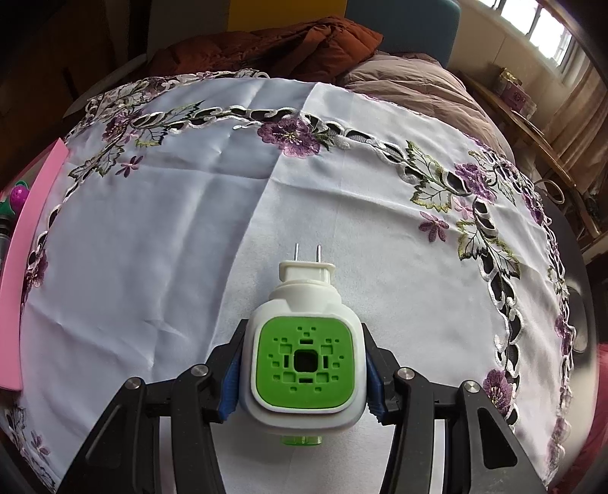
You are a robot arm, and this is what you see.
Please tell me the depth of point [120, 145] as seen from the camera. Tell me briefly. 165 mm.
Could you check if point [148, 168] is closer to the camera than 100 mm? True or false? False.
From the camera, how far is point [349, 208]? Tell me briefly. Around 159 mm.
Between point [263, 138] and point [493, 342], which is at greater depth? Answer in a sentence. I'd go with point [263, 138].
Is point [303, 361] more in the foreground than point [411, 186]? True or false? True.
